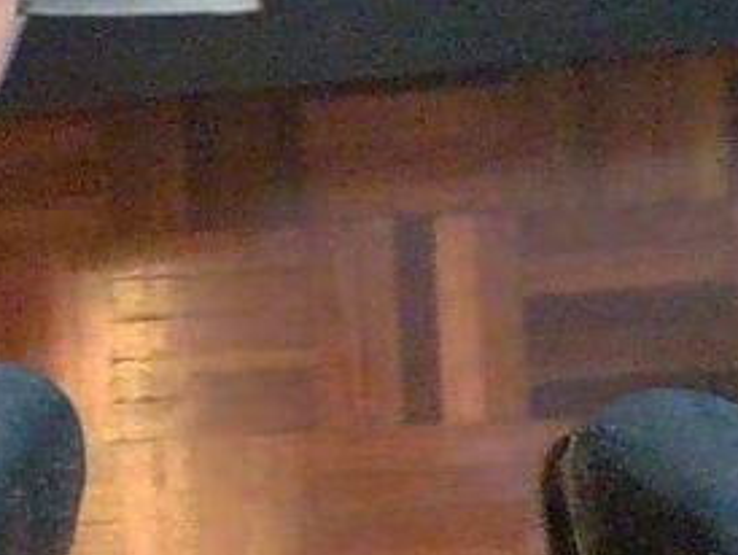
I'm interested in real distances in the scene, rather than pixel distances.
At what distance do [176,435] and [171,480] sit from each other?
0.03m

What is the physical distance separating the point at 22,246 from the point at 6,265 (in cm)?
1.6

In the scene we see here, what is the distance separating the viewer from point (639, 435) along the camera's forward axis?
0.10m

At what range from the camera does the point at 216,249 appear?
27.17 inches

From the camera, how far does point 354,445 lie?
68.3 cm

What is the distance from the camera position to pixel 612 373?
0.69 m

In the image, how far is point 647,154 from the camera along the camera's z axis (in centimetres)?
70.7

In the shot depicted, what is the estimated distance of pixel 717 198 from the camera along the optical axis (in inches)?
27.80

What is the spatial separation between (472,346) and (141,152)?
0.24 metres

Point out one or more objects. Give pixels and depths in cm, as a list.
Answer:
- wooden floor (459, 354): 69.1 cm

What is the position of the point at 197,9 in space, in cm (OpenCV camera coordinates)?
(-7.6, -11.8, 49.1)

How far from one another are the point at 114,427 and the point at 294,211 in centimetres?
17.8

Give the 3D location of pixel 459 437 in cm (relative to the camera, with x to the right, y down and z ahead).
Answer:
(5.6, 10.0, 68.6)

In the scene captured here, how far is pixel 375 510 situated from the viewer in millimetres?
680

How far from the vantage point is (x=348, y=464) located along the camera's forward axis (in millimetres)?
682
